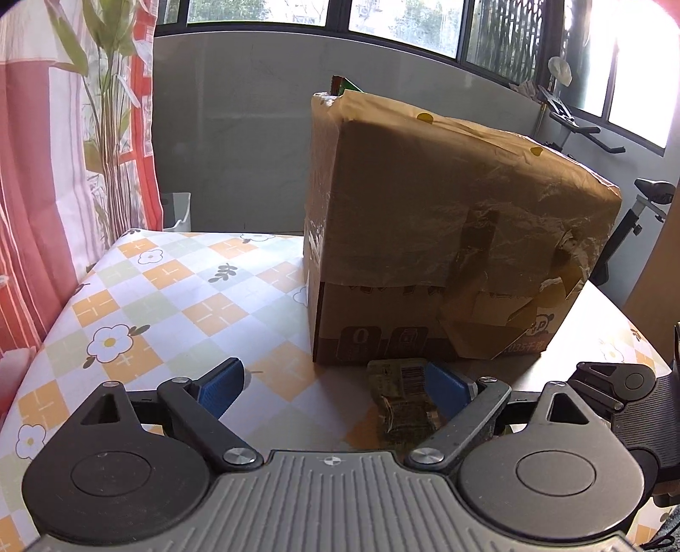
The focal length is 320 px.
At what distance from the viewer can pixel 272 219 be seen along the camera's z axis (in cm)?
153.0

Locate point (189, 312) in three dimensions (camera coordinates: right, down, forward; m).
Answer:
(-0.157, 0.027, 0.323)

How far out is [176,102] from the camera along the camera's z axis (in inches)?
41.47

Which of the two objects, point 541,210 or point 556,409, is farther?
point 541,210

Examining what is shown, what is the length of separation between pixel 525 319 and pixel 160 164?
4.757 feet

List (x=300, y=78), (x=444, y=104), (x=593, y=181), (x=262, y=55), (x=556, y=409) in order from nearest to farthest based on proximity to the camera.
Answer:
(x=556, y=409) < (x=593, y=181) < (x=262, y=55) < (x=300, y=78) < (x=444, y=104)

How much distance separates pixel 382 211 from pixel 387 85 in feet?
4.59

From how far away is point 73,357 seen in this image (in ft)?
0.78

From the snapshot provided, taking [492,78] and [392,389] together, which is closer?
[392,389]

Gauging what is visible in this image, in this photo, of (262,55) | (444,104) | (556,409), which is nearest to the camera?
(556,409)

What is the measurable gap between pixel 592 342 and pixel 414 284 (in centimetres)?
35.5

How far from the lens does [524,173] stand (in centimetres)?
18.5

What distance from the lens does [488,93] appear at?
1372 millimetres

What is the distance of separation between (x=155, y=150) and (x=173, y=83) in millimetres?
310

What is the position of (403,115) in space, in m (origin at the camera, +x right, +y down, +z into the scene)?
(0.042, -0.102, 0.167)

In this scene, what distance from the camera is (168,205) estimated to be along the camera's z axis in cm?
97.5

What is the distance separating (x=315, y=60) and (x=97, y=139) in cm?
109.3

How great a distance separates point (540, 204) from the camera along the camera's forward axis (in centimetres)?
20.3

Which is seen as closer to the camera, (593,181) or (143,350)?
(593,181)

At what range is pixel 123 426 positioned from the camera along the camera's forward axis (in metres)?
0.06

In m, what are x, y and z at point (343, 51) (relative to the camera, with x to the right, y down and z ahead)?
(0.046, -1.036, 1.113)

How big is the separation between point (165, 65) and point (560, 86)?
2262 millimetres

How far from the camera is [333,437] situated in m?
0.23
